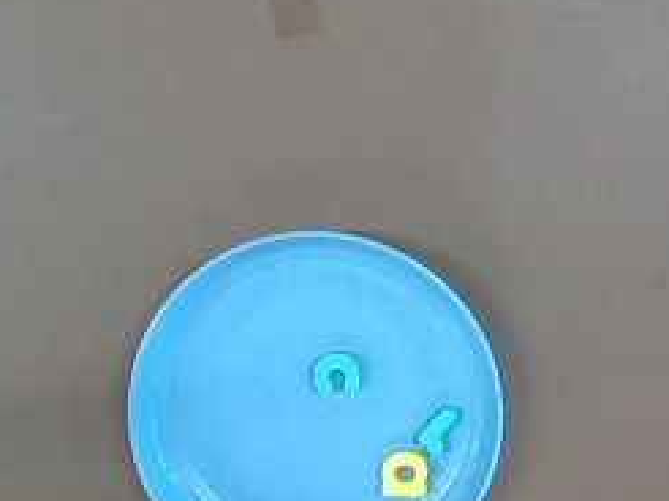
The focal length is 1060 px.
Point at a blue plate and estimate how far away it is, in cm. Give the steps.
Location: (314, 385)
Opposite edges: (129, 413), (501, 413)
Apparent size = 501 - 129 = 372 px
Actual size ~ 19.7 cm
Distance from the camera = focal length * actual size / apparent size = 1060 * 19.7 / 372 = 56.1 cm
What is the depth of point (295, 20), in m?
0.549
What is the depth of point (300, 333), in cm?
57.0
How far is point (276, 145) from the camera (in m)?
0.558
